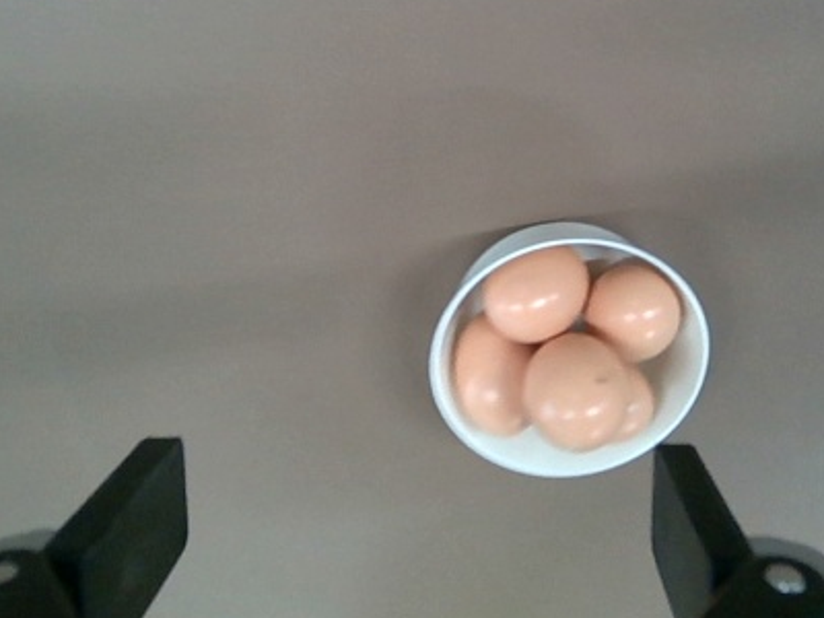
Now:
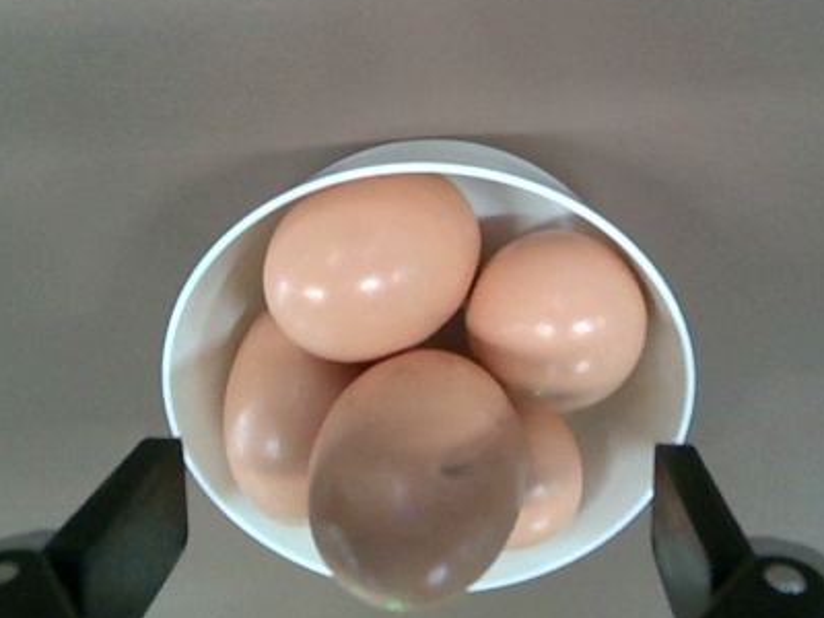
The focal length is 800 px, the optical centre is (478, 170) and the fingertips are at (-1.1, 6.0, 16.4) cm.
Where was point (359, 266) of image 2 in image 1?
[534, 294]
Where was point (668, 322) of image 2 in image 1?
[691, 310]
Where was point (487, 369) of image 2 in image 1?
[601, 339]
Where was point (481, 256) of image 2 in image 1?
[590, 283]
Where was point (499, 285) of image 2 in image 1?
[601, 296]
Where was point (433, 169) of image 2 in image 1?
[567, 242]
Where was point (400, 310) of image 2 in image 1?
[555, 314]
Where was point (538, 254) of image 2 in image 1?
[620, 277]
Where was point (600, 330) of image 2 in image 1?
[657, 315]
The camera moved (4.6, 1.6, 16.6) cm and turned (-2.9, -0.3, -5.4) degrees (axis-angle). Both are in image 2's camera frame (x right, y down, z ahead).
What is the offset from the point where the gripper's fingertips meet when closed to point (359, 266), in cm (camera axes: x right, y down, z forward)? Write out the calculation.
Same point in image 1: (534, 294)
Lens distortion: small
Corrected for the turn = (534, 294) rotated by (2.9, 0.3, 5.4) degrees = (528, 258)
Disparity in x = 528 - 359 = 169 px
Pixels from centre = 528 - 478 = 50 px
Depth = (focal length · move right - pixels from centre · move ahead) / disparity = (800 · 4.6 - 50 · 16.6) / 169 = (3680 - 830) / 169 = 2850 / 169 = 16.9 cm
Right of the camera = (x - centre x) · depth / focal length = (359 - 478) · 16.9 / 800 = -2.5 cm
Down from the camera = (y - centre y) · depth / focal length = (266 - 170) · 16.9 / 800 = 2.0 cm
From the fingertips = (right, down, depth) - fingertips = (-2.5, 2.0, 16.9) - (-1.1, 6.0, 16.4) = (-1.4, -4.0, 0.5) cm
If I closed now, would that point be between the fingertips? no
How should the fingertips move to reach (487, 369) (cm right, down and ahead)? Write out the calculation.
Same point in image 1: (601, 339)
Lens distortion: small
Corrected for the turn = (601, 339) rotated by (2.9, 0.3, 5.4) degrees = (590, 308)
Disparity in x = 590 - 487 = 103 px
Pixels from centre = 590 - 478 = 112 px
Depth = (focal length · move right - pixels from centre · move ahead) / disparity = (800 · 4.6 - 112 · 16.6) / 103 = (3680 - 1859.2) / 103 = 1820.8 / 103 = 17.7 cm
Right of the camera = (x - centre x) · depth / focal length = (487 - 478) · 17.7 / 800 = 0.2 cm
Down from the camera = (y - centre y) · depth / focal length = (369 - 170) · 17.7 / 800 = 4.4 cm
From the fingertips = (right, down, depth) - fingertips = (0.2, 4.4, 17.7) - (-1.1, 6.0, 16.4) = (1.3, -1.6, 1.3) cm
If I closed now, would that point be between the fingertips? maybe
